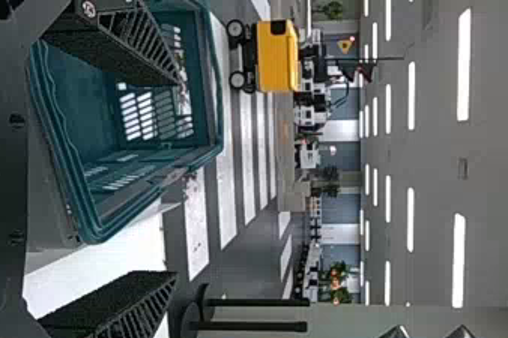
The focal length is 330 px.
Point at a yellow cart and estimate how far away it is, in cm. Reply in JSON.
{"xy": [266, 39], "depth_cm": 340.1}
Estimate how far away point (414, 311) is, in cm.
286.5
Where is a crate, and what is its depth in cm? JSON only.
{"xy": [133, 135], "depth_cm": 46.7}
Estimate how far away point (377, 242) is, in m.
9.992
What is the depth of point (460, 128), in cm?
397.9
